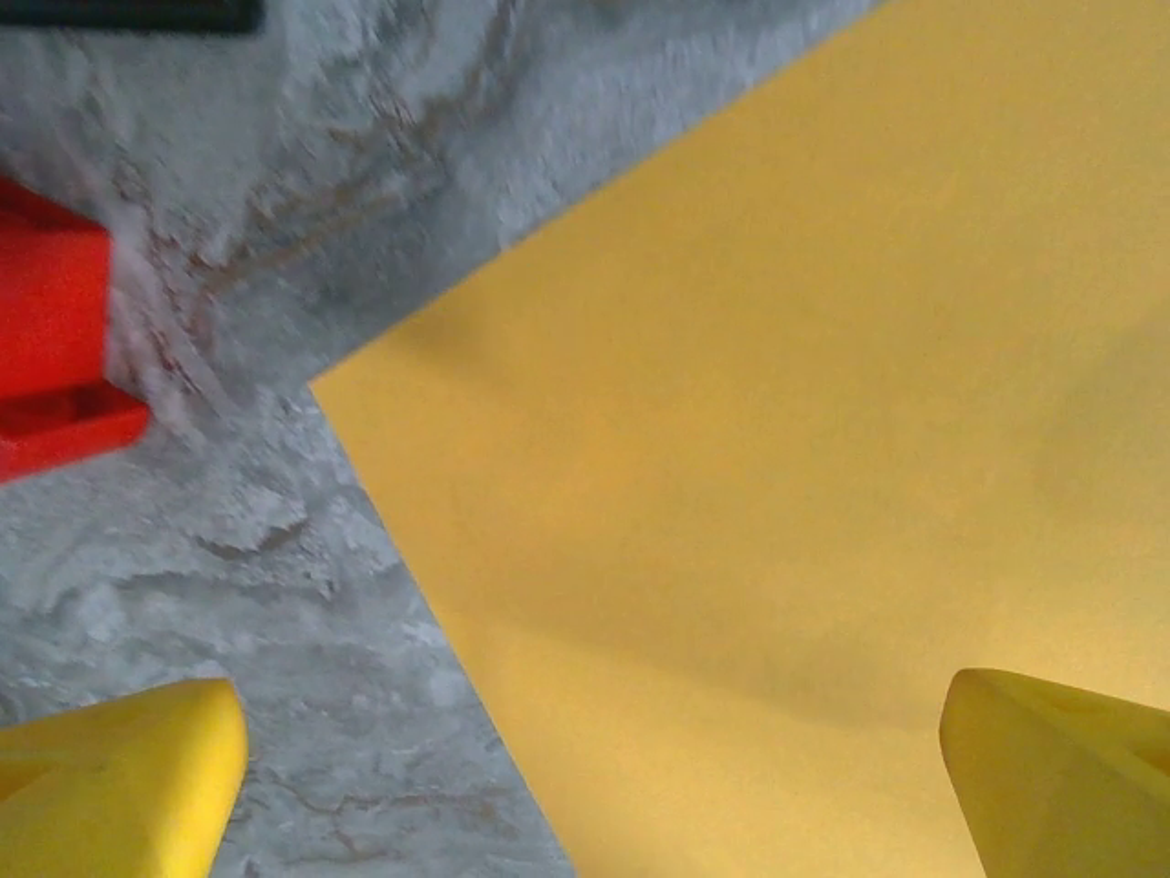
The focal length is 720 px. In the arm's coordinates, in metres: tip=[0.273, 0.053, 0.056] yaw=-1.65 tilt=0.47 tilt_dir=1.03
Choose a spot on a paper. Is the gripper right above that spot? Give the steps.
Paper: at (790, 438)
Going straight down, the gripper lands at: (688, 581)
Offset right in the image: about 0.018 m
Offset up in the image: about 0.028 m
Image right, in the arm's axes = (cos(yaw), sin(yaw)) = (cos(-1.65), sin(-1.65)) = (-0.079, -0.997)
Image up, in the arm's axes = (-sin(yaw), cos(yaw)) = (0.997, -0.079)
Move = offset right * image right + offset up * image up = 0.018 * (-0.079, -0.997) + 0.028 * (0.997, -0.079) = (0.026, -0.020) m
New position = tip + move = (0.273, 0.053) + (0.026, -0.020) = (0.299, 0.033) m
Distance to move = sqrt(0.026^2 + (-0.020)^2) = 0.033 m
Lined up (within 0.02 m)? 0.033 >= 0.02, so no
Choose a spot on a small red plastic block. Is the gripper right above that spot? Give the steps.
Small red plastic block: at (63, 416)
Going straight down, the gripper lands at: (688, 581)
Offset right in the image: about -0.140 m
Offset up in the image: about 0.025 m
Image right, in the arm's axes = (cos(yaw), sin(yaw)) = (cos(-1.65), sin(-1.65)) = (-0.079, -0.997)
Image up, in the arm's axes = (-sin(yaw), cos(yaw)) = (0.997, -0.079)
Move = offset right * image right + offset up * image up = -0.140 * (-0.079, -0.997) + 0.025 * (0.997, -0.079) = (0.036, 0.138) m
New position = tip + move = (0.273, 0.053) + (0.036, 0.138) = (0.309, 0.191) m
Distance to move = sqrt(0.036^2 + 0.138^2) = 0.143 m
Lined up (within 0.02 m)? 0.143 >= 0.02, so no
